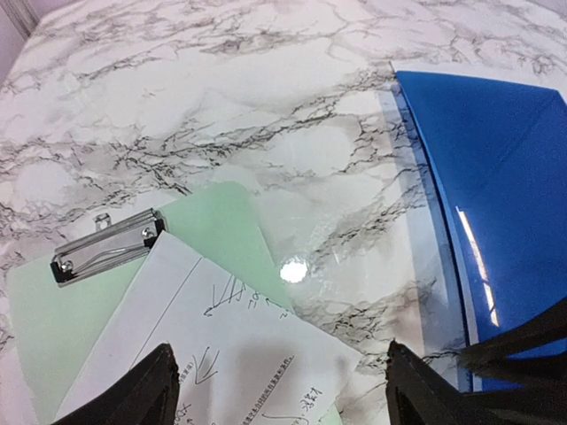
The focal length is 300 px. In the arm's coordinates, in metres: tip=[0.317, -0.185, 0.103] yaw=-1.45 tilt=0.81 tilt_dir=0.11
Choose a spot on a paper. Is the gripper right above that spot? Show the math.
Paper: at (257, 365)
Spot straight below the gripper: (280, 345)
Offset right in the image: about -0.014 m
Offset up in the image: about -0.012 m
Image right, in the arm's axes = (cos(yaw), sin(yaw)) = (cos(-1.45), sin(-1.45)) = (0.121, -0.993)
Image up, in the arm's axes = (-sin(yaw), cos(yaw)) = (0.993, 0.121)
Move = offset right * image right + offset up * image up = -0.014 * (0.121, -0.993) + (-0.012) * (0.993, 0.121) = (-0.014, 0.012) m
Goal = tip + move = (0.317, -0.185) + (-0.014, 0.012) = (0.303, -0.173) m
Length of the move = sqrt((-0.014)^2 + 0.012^2) = 0.018 m
Lined up (within 0.02 m)? 0.018 < 0.02, so yes
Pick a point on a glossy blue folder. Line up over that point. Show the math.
Glossy blue folder: at (493, 135)
Spot straight below the gripper: (280, 345)
Offset right in the image: about 0.198 m
Offset up in the image: about 0.163 m
Image right, in the arm's axes = (cos(yaw), sin(yaw)) = (cos(-1.45), sin(-1.45)) = (0.121, -0.993)
Image up, in the arm's axes = (-sin(yaw), cos(yaw)) = (0.993, 0.121)
Move = offset right * image right + offset up * image up = 0.198 * (0.121, -0.993) + 0.163 * (0.993, 0.121) = (0.186, -0.177) m
Goal = tip + move = (0.317, -0.185) + (0.186, -0.177) = (0.503, -0.362) m
Length of the move = sqrt(0.186^2 + (-0.177)^2) = 0.257 m
Already lined up (within 0.02 m)? 0.257 >= 0.02, so no
